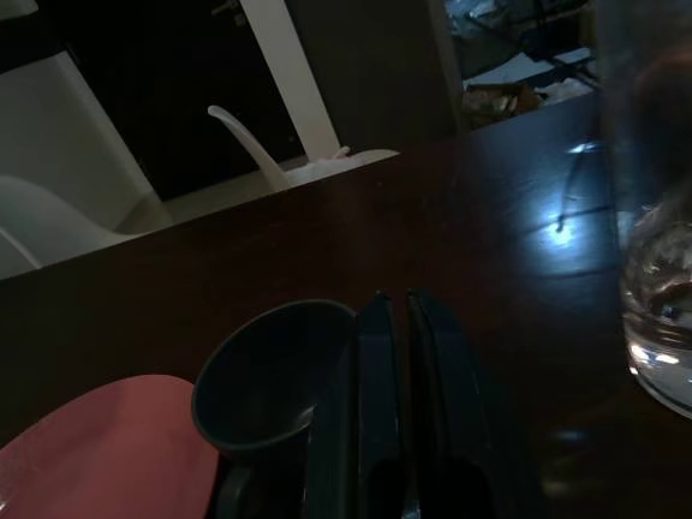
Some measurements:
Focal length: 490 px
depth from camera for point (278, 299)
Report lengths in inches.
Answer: Roughly 15.5 inches from the viewpoint.
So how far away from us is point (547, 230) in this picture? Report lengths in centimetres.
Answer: That's 34.2 centimetres.
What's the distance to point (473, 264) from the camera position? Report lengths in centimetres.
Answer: The depth is 34.0 centimetres.
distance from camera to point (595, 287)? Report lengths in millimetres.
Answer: That's 282 millimetres.
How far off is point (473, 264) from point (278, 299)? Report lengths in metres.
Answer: Approximately 0.155 metres.
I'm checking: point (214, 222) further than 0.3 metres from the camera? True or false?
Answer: True
